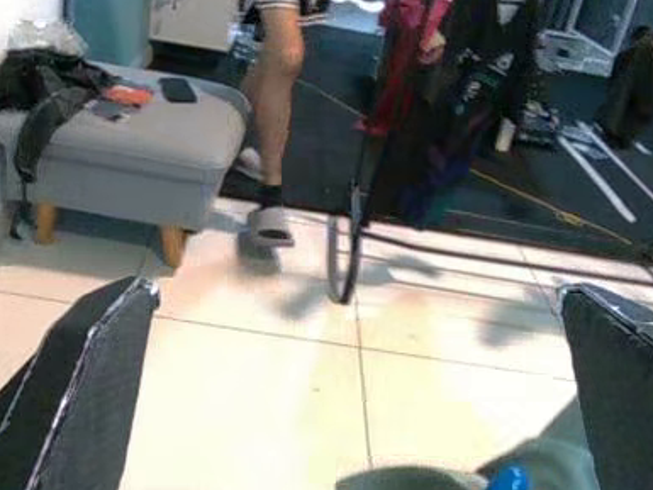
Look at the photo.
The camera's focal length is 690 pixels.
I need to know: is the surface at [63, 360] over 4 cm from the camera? yes
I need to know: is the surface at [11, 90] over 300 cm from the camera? no
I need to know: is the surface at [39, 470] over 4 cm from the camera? yes
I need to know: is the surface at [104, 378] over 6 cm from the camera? yes
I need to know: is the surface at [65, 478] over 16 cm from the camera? no
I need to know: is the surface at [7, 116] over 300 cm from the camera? no
